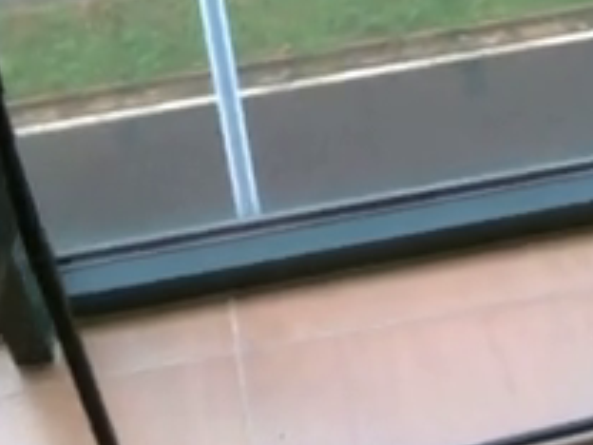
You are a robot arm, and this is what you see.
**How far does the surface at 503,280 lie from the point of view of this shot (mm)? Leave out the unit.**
1553

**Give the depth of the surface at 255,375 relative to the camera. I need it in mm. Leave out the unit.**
1445

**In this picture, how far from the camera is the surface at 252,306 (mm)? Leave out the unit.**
1552

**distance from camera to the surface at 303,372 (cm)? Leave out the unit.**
144.3

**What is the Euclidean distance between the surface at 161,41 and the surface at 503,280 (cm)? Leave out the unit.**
67.8

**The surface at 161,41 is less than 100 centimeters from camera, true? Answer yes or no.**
no

